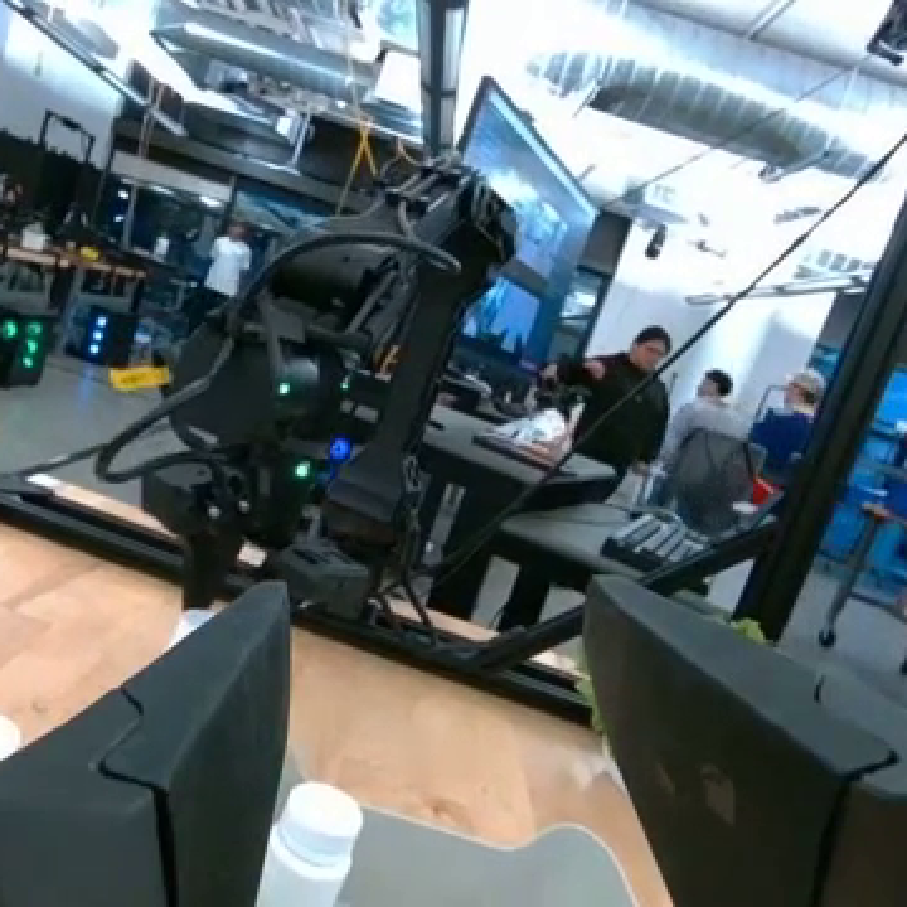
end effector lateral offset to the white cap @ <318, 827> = Left: 0.03 metres
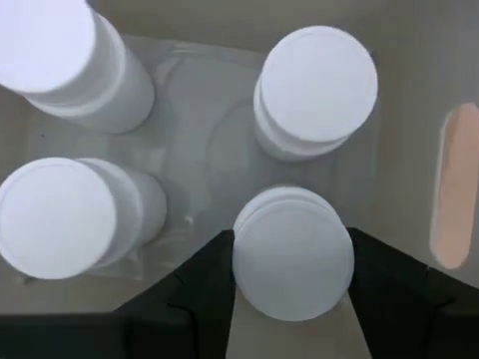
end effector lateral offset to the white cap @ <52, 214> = Left: 0.07 metres
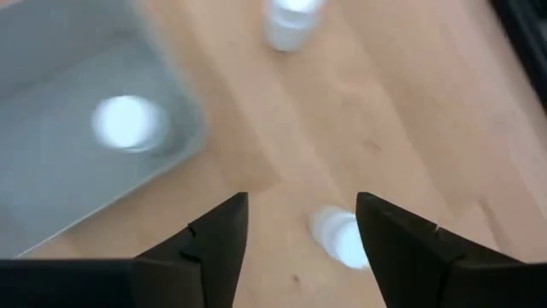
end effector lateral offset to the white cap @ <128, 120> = Left: 0.11 metres
